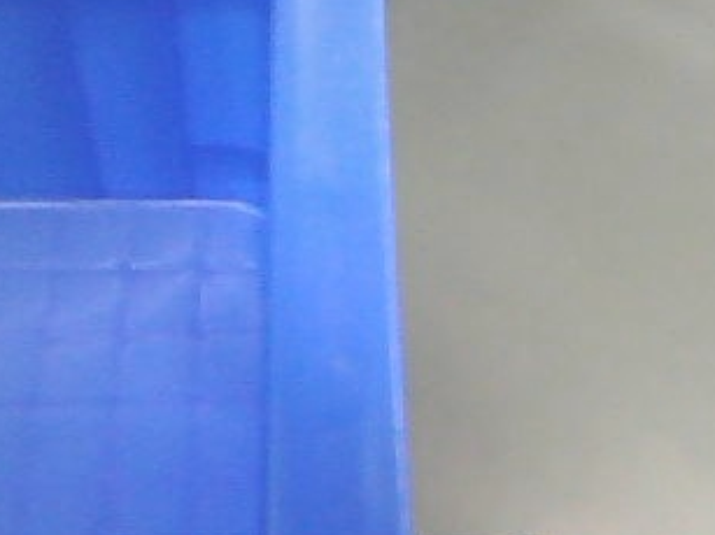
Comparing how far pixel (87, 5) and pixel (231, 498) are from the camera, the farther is pixel (231, 498).
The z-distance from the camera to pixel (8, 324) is 30.4 centimetres.
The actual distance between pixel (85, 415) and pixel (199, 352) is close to 3.9 centimetres.
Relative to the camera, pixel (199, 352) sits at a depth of 32.1 centimetres.
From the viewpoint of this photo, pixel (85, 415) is 29.7 centimetres away.
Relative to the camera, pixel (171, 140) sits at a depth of 29.9 centimetres.
